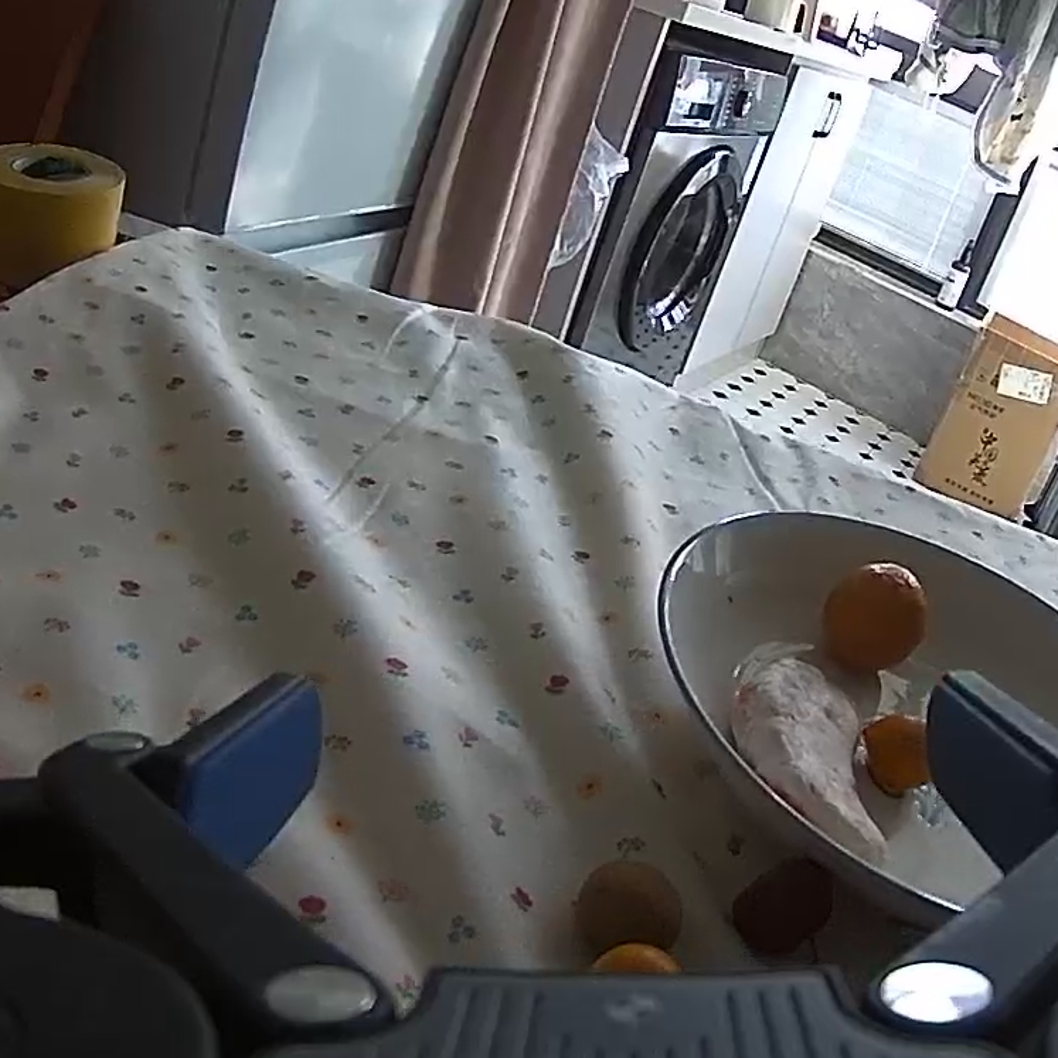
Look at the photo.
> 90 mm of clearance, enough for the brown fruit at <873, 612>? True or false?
True
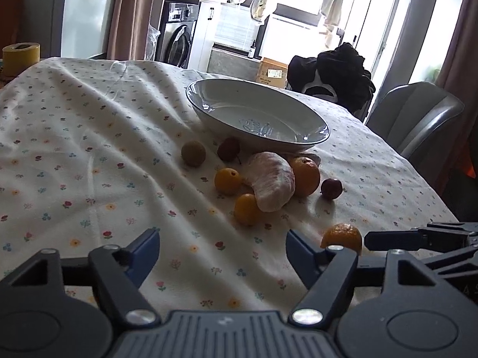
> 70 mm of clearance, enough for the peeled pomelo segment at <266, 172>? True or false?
True
